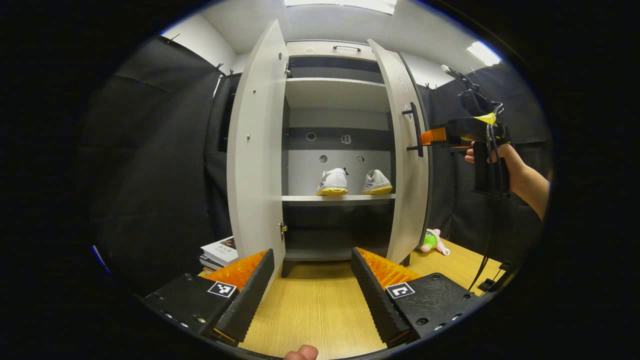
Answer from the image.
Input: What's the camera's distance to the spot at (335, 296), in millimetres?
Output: 377
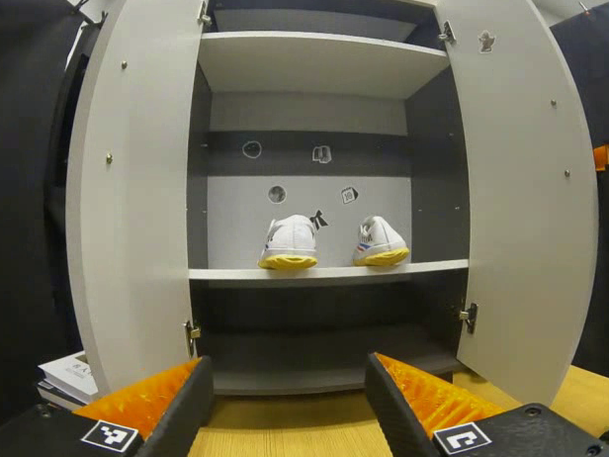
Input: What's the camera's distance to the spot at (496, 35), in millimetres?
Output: 342
